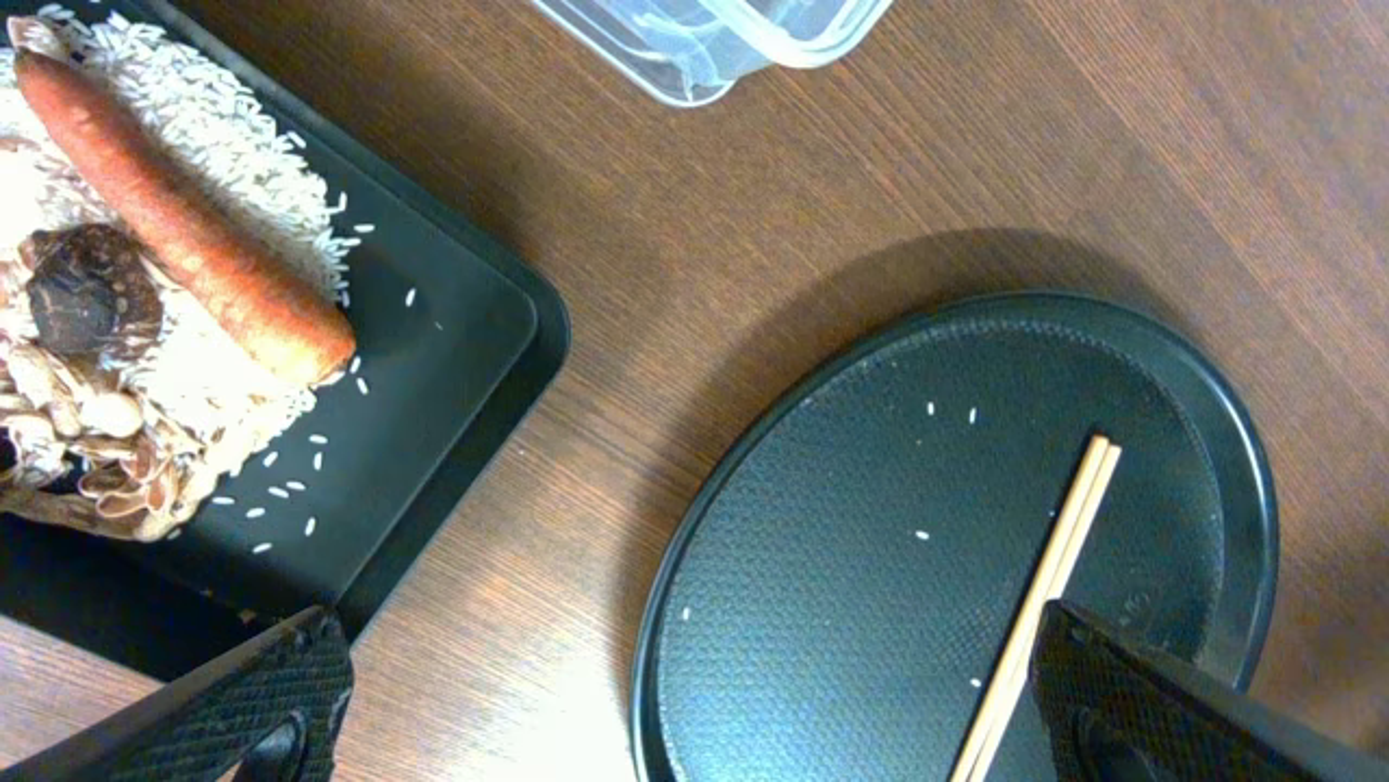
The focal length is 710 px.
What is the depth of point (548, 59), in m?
0.263
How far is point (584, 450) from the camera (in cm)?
29.9
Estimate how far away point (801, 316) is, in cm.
31.0
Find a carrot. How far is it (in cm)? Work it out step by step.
Pixel: (291, 329)
Edges: (146, 243), (199, 188)
Size in pixels = sqrt((199 - 146)**2 + (243 - 188)**2) = 76 px
Physical size ~ 2.3 cm
Distance from the camera = focal length * physical size / size in pixels = 710 * 2.3 / 76 = 21.5 cm
